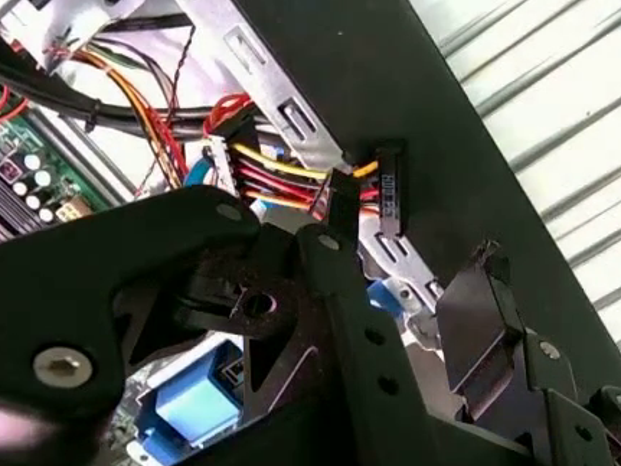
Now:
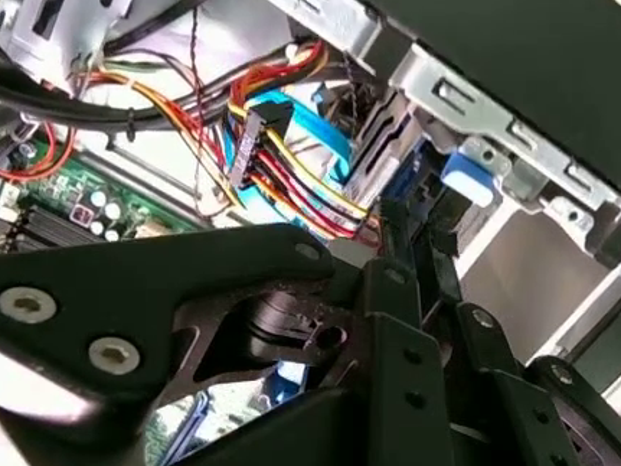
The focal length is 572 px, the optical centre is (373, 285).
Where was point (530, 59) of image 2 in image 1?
[463, 240]
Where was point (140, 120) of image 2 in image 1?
[105, 116]
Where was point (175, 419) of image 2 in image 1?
hidden
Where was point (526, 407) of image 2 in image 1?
on the gripper
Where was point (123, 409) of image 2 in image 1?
on the gripper
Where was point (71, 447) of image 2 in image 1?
on the gripper
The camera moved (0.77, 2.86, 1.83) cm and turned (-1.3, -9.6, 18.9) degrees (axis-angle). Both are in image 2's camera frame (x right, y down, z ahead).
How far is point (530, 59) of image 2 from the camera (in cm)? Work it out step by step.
Match in image 1: (463, 240)
Lens distortion: small
With the camera's turn undone = (463, 240) rotated by (1.3, 9.6, -18.9) degrees = (541, 181)
Disparity in y = 181 − 59 = 122 px
Pixels from centre = 181 − 285 = -104 px
Depth = (focal length × move down − pixels from centre × move ahead) ÷ disparity = (572 × 2.86 − (-104) × 1.83) ÷ 122 = (1635.92 − (-190.32)) ÷ 122 = 1826.24 ÷ 122 = 15.0 cm
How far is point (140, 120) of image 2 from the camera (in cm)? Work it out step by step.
Match in image 1: (105, 116)
Lens distortion: small
With the camera's turn undone = (105, 116) rotated by (1.3, 9.6, -18.9) degrees = (173, 189)
Disparity in y = 189 − 120 = 69 px
Pixels from centre = 189 − 285 = -96 px
Depth = (focal length × move down − pixels from centre × move ahead) ÷ disparity = (572 × 2.86 − (-96) × 1.83) ÷ 69 = (1635.92 − (-175.68)) ÷ 69 = 1811.6 ÷ 69 = 26.3 cm
